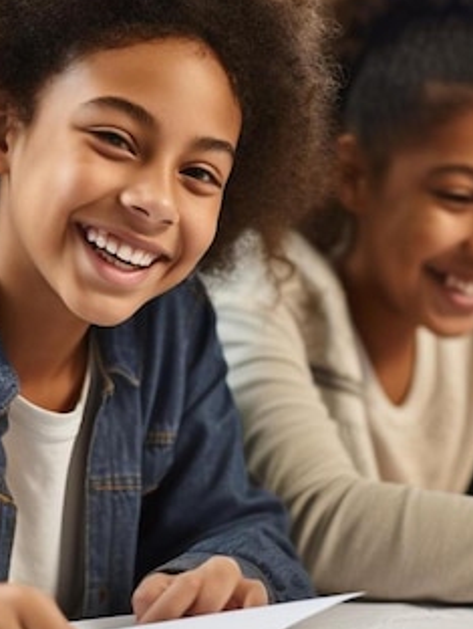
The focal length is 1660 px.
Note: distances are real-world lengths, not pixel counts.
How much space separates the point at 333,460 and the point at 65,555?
9.1 inches

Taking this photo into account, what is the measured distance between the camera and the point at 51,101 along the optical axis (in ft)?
3.67

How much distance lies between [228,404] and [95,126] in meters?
0.27

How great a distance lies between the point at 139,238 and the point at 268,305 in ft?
1.05

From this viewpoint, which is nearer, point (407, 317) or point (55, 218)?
point (55, 218)

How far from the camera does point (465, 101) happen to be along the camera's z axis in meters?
1.43

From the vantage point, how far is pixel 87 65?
43.5 inches

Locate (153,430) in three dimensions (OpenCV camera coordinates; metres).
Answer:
(-0.06, 0.08, 1.21)

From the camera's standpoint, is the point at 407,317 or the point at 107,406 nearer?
the point at 107,406

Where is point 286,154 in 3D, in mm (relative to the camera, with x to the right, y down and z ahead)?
(38, -122, 1267)

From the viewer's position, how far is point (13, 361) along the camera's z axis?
116 cm

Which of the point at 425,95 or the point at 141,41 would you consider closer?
the point at 141,41

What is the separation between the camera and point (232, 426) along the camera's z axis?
4.08 ft

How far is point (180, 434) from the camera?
1223mm

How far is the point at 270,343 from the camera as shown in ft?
4.48

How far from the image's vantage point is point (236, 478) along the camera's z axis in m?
1.22

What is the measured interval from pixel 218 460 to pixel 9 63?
1.06ft

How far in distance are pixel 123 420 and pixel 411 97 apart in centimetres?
44

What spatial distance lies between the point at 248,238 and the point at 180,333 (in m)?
0.13

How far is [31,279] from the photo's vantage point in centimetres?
115

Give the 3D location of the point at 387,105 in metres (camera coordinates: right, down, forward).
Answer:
(0.13, -0.18, 1.47)
